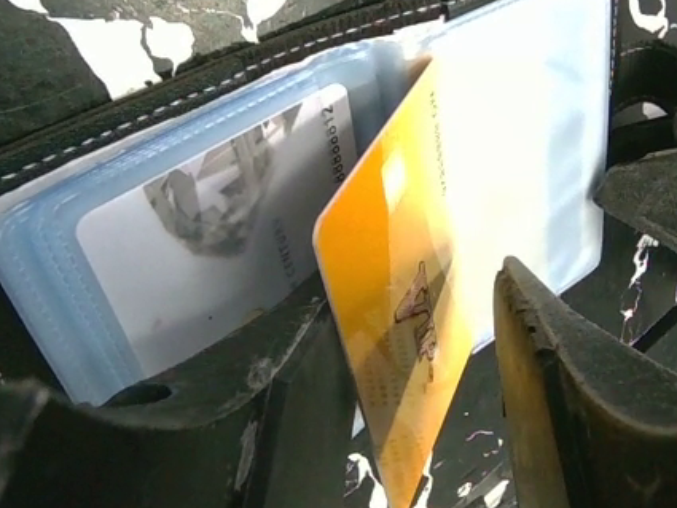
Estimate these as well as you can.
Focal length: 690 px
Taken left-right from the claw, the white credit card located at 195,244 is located 3.7 centimetres left.
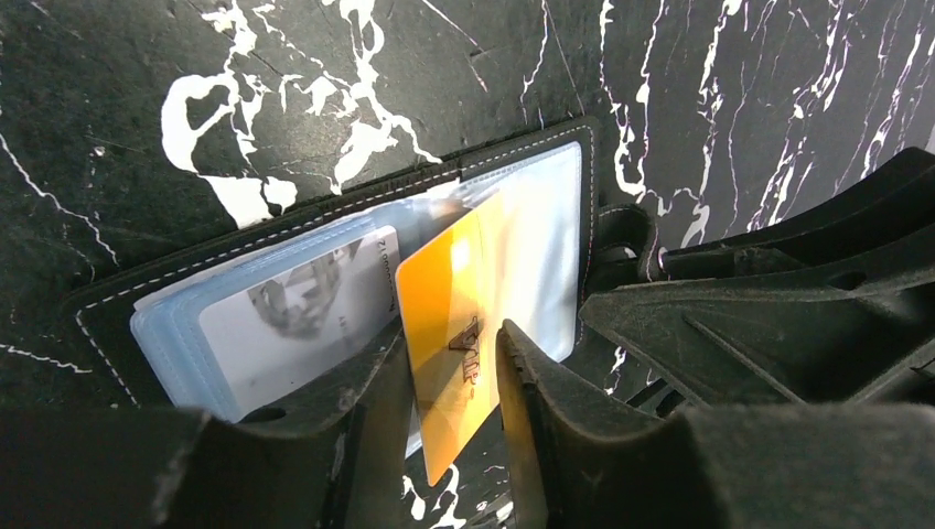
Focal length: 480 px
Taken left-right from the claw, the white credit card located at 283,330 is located 4.2 centimetres left.
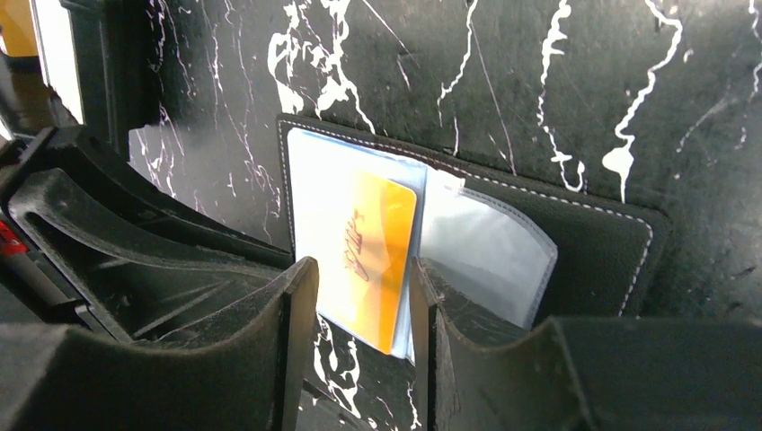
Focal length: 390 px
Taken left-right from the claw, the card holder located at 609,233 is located 7.4 centimetres right.
